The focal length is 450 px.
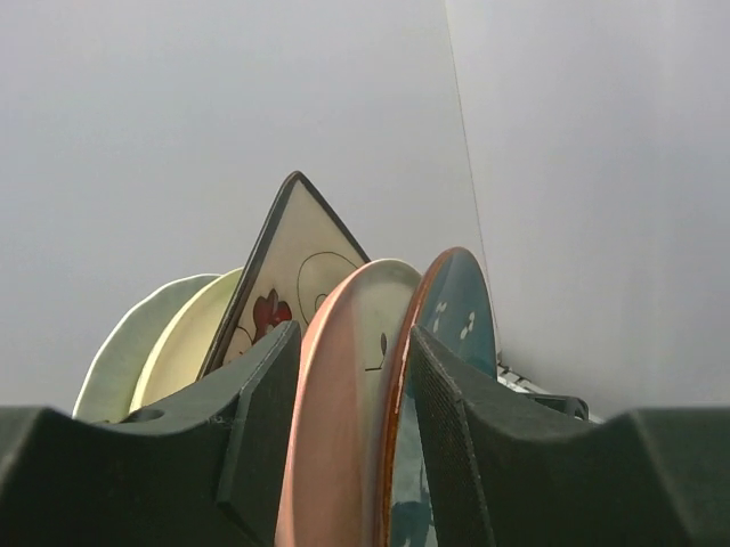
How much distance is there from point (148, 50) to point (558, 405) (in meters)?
0.43

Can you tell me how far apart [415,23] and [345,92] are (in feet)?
0.42

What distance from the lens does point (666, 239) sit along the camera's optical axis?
440mm

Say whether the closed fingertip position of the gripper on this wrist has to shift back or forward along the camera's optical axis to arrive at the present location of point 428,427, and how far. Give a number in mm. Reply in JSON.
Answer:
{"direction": "back", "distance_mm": 39}

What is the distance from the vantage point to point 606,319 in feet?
1.78

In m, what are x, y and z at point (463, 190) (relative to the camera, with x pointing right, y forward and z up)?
(0.149, 0.618, 0.120)

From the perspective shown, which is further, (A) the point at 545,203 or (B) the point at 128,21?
(A) the point at 545,203

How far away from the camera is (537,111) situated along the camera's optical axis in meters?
0.49

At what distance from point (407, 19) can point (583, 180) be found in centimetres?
27.0

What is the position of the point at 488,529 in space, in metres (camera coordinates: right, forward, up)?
(0.020, 0.067, -0.038)

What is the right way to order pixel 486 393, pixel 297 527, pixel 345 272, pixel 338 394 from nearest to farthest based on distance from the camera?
pixel 486 393 < pixel 297 527 < pixel 338 394 < pixel 345 272

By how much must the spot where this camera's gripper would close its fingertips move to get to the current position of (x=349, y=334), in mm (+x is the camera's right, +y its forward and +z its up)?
(-2, 60, -8)

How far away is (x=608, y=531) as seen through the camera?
38mm

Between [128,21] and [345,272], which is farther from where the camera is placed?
[128,21]

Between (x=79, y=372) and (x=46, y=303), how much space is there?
68 millimetres

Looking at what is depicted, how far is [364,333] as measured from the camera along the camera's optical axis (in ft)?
0.73

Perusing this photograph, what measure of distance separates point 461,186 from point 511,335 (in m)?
0.26

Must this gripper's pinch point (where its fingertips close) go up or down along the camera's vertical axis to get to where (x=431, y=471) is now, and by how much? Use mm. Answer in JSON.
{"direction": "down", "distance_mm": 28}

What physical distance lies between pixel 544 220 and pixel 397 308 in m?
0.37

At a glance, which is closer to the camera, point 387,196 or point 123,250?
point 123,250

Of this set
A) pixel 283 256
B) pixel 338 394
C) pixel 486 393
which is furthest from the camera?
pixel 283 256

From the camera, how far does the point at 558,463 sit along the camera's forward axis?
45 mm

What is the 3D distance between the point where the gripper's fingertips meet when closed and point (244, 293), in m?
0.06

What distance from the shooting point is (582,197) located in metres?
0.50

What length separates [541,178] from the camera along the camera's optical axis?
1.742 ft

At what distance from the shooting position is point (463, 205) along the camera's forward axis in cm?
62.5

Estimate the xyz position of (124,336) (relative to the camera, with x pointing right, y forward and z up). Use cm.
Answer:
(-13.1, 25.1, -3.3)
